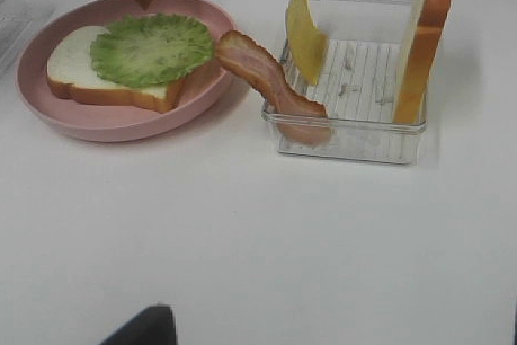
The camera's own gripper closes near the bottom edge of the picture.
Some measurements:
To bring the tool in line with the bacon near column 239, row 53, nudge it left.
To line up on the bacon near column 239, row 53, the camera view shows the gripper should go up.
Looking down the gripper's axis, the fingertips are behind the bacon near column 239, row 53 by 35.6 centimeters.
